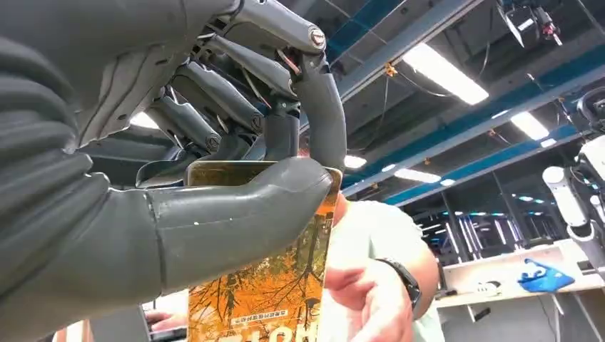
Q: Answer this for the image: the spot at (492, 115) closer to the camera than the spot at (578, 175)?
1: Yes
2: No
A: 2: No
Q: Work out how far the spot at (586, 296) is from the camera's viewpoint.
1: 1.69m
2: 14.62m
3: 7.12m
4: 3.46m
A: 1: 1.69m
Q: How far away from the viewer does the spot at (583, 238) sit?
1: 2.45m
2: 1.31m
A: 2: 1.31m
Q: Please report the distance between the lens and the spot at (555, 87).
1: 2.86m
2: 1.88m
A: 1: 2.86m
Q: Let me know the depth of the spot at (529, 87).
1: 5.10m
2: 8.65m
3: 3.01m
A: 3: 3.01m
